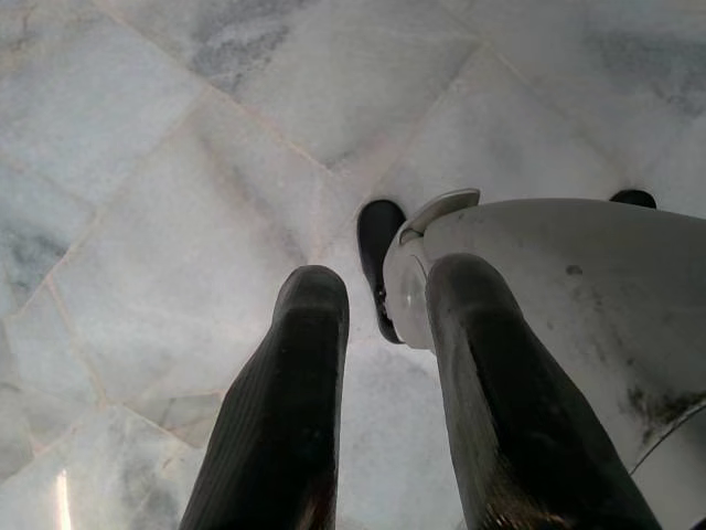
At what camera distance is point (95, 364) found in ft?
2.14

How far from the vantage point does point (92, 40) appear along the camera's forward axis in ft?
1.91

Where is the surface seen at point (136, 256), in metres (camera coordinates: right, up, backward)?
(-0.311, 0.009, -0.628)

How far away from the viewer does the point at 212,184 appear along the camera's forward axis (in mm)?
611

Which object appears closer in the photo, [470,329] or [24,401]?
[470,329]

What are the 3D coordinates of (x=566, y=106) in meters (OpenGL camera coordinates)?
(0.286, 0.211, -0.591)

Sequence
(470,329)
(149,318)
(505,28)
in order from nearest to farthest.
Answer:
(470,329) → (505,28) → (149,318)

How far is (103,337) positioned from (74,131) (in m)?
0.29

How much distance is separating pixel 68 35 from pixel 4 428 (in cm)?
58.1

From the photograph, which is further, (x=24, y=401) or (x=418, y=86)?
(x=24, y=401)

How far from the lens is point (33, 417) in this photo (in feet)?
2.18

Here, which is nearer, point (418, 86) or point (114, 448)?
point (418, 86)

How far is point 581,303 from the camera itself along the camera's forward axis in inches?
4.54

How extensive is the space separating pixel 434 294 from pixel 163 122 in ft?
2.00

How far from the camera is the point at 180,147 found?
603 mm

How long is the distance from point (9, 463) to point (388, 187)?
0.71 meters

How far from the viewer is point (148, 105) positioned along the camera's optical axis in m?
0.59

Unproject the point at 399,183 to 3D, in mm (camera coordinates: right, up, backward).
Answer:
(62, 108, -607)

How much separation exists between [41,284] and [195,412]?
11.42 inches

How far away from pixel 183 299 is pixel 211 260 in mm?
72

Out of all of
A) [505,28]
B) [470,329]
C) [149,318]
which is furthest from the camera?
[149,318]

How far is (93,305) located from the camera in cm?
63.9

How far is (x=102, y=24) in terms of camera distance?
58.0cm
